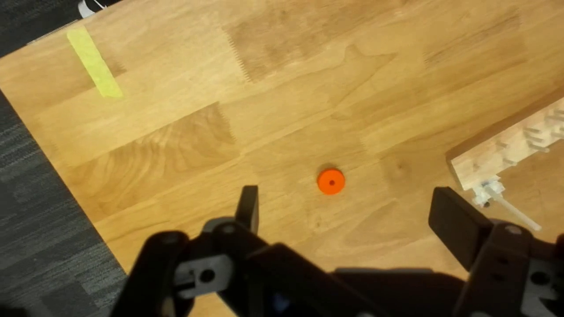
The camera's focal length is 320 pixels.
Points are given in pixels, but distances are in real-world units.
**Question:** Say how far the spot at pixel (64, 223) is from the spot at pixel (524, 252). Round it. Say it as you would aloud.
**Answer:** One hundred forty-five centimetres

**Question:** Say how far the spot at pixel (531, 121) is from the spot at pixel (222, 142). Round it. Say it as you would aloud.
**Answer:** Forty-two centimetres

**Question:** Say how far the spot at pixel (395, 210) is from the spot at pixel (348, 228). Round it. Say it as you would aloud.
**Answer:** Seven centimetres

**Question:** how far away is the spot at pixel (524, 252) from the camera in this shot
Round it. Say it as you would aloud.
**Answer:** Ten centimetres

**Question:** What's the camera depth reading for the spot at pixel (81, 98)? Round it. Say it as you would aloud.
**Answer:** Forty centimetres

